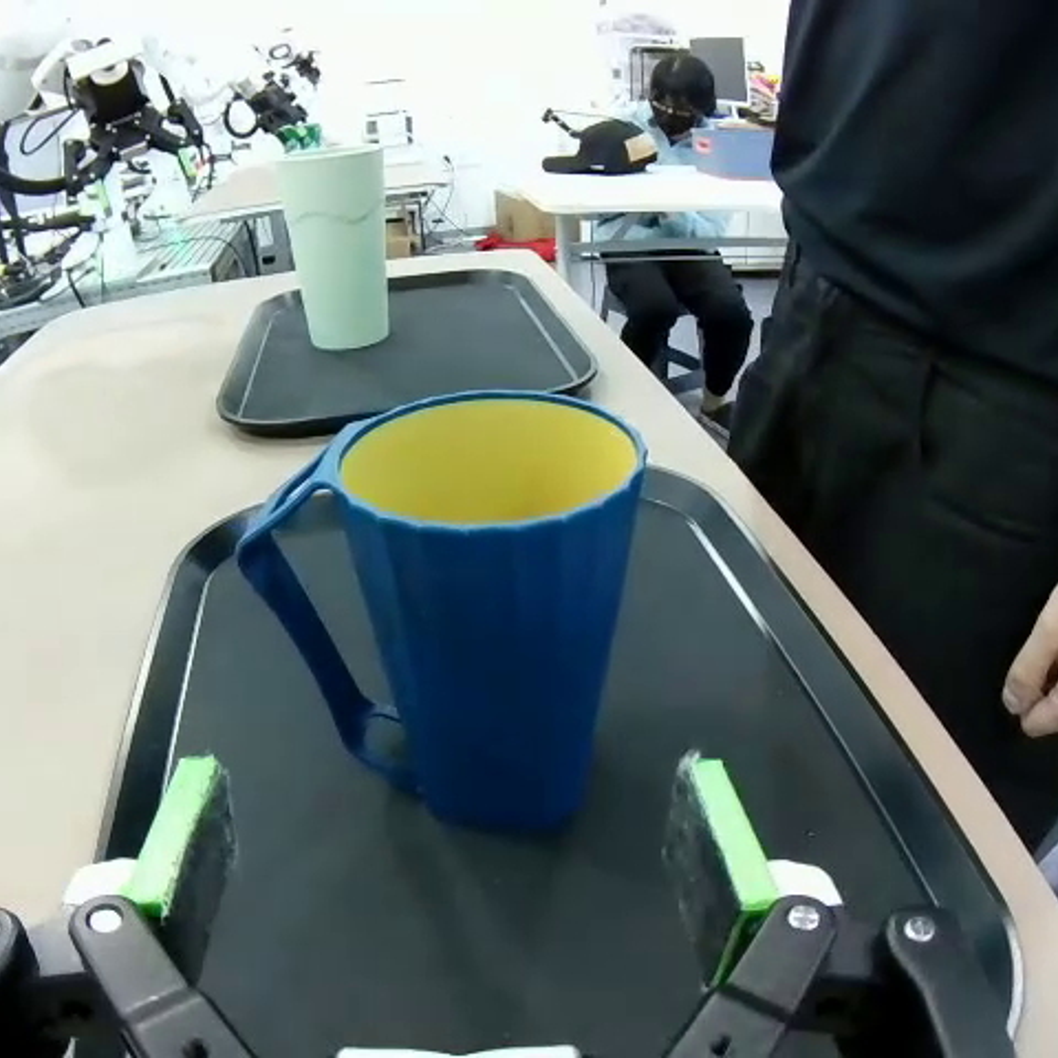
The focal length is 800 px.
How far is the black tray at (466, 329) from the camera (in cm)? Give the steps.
Real span: about 26.9 cm
Edge pixels: (227, 374), (568, 327)
Span in pixels = sqrt((568 - 227)^2 + (374 - 327)^2) = 344 px
Distance = focal length * real span / span in pixels = 800 * 26.9 / 344 = 62.6 cm
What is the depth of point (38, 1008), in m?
0.080
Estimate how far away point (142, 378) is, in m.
0.642
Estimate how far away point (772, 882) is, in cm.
9.4
